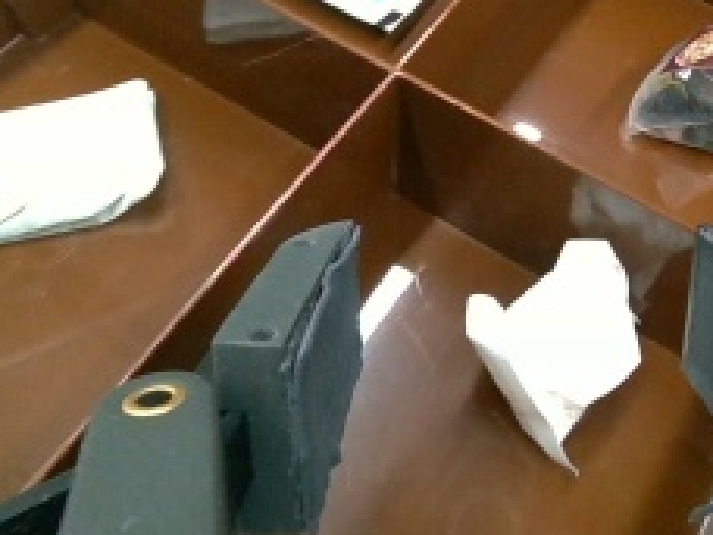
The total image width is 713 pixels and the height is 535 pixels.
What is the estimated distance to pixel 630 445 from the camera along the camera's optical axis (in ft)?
0.51

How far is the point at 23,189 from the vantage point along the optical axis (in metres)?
0.18

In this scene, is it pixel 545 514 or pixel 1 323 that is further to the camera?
pixel 1 323

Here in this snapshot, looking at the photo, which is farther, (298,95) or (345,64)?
(298,95)

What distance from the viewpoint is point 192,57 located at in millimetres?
196

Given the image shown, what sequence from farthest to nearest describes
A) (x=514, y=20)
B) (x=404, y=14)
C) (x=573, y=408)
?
(x=404, y=14) → (x=514, y=20) → (x=573, y=408)

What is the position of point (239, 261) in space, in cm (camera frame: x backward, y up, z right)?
(-12.7, 0.1, -2.0)

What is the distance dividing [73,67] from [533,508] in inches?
6.91

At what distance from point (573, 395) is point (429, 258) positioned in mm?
54

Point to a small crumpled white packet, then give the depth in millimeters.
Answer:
(555, 339), 137 millimeters

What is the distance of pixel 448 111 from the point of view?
0.14 metres

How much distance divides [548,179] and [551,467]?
66mm

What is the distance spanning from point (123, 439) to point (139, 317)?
4.51 inches

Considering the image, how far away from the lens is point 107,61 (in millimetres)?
210

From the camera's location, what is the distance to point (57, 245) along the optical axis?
185mm

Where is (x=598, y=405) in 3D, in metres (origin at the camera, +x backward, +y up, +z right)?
(-0.158, -0.033, 0.059)

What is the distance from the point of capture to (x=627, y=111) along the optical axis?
195 millimetres

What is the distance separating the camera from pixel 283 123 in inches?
7.62
